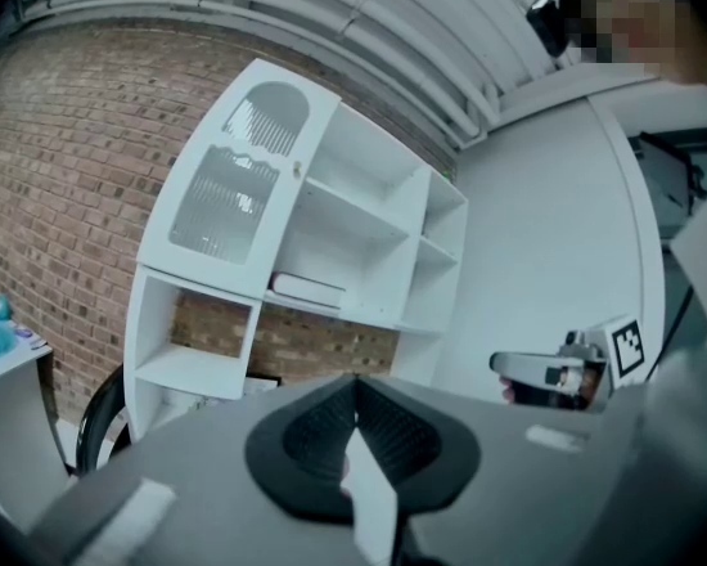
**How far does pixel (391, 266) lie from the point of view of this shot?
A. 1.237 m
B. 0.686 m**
B. 0.686 m

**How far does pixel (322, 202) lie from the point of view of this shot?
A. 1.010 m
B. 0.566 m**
B. 0.566 m

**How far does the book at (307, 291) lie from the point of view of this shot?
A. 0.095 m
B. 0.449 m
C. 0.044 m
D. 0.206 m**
B. 0.449 m

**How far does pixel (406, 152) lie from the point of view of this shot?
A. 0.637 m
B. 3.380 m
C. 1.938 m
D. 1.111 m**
A. 0.637 m

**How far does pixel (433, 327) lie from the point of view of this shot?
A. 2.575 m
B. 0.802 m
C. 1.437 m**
B. 0.802 m

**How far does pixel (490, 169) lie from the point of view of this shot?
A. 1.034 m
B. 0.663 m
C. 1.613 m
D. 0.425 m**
A. 1.034 m

